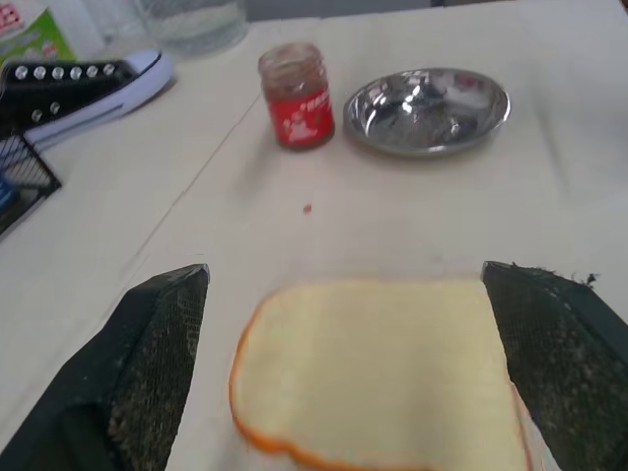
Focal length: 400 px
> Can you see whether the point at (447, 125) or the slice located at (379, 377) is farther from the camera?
point at (447, 125)
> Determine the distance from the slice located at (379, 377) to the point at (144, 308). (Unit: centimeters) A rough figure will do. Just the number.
16
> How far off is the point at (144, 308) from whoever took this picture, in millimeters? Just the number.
71
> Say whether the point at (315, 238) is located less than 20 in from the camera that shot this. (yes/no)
Yes
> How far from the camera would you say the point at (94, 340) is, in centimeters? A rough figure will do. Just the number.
6
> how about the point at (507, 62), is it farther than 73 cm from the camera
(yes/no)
No
